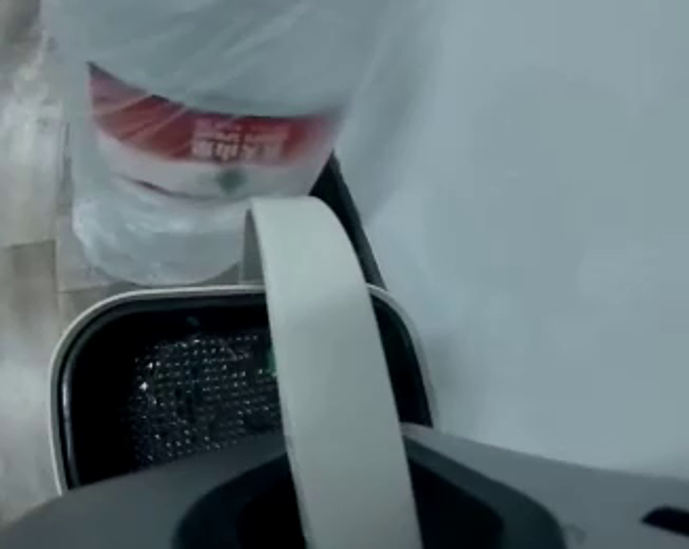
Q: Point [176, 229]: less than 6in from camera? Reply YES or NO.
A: NO
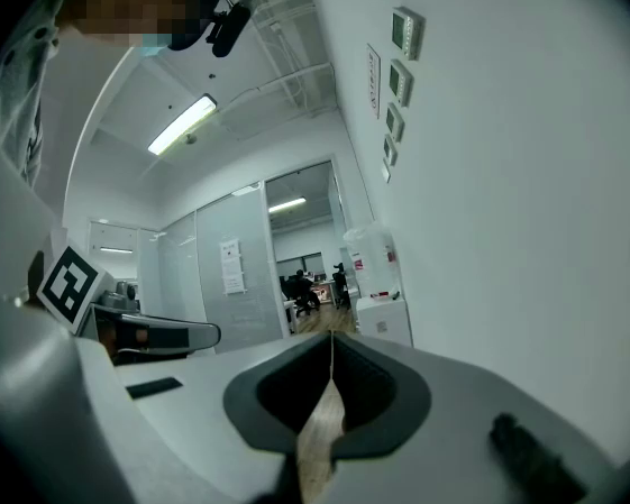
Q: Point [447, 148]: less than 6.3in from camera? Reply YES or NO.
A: NO
